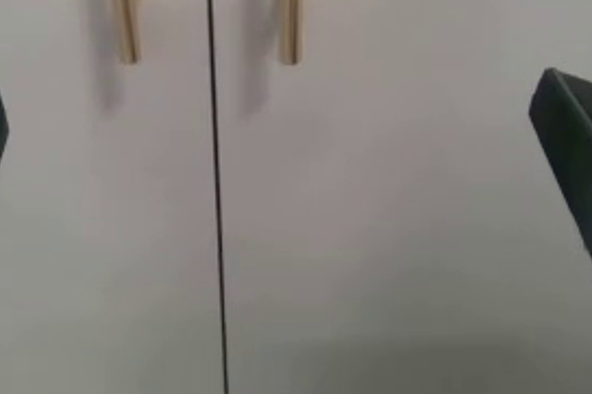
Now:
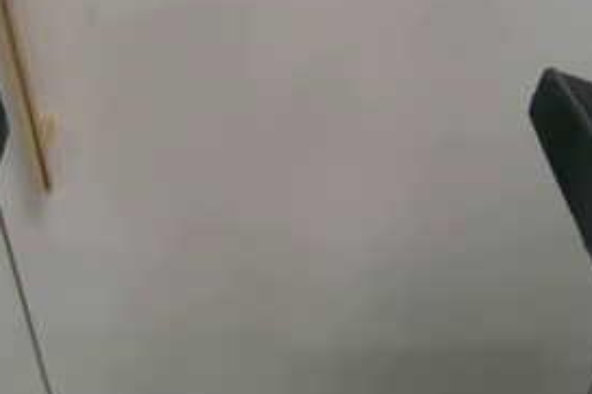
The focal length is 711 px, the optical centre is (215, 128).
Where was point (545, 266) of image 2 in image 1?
out of view
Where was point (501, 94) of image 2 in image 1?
out of view
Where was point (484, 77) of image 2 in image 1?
out of view
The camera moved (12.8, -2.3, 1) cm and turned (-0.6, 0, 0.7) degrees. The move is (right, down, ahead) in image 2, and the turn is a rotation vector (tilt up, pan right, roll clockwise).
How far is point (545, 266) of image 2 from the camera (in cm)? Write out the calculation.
Match in image 1: out of view, so can't triangulate
Estimated depth: about 42.5 cm
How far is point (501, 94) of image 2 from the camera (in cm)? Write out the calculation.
Match in image 1: out of view, so can't triangulate
Estimated depth: about 34.8 cm
